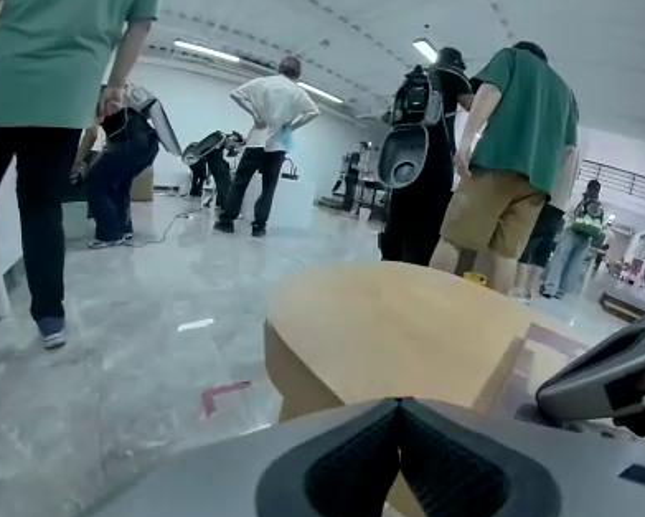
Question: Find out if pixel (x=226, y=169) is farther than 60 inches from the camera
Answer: yep

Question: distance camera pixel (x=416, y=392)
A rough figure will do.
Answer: 7 inches

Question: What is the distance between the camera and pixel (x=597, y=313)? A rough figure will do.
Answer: 70 inches

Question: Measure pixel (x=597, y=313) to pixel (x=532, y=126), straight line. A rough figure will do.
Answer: 113 inches

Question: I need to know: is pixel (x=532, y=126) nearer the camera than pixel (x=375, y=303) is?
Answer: nope

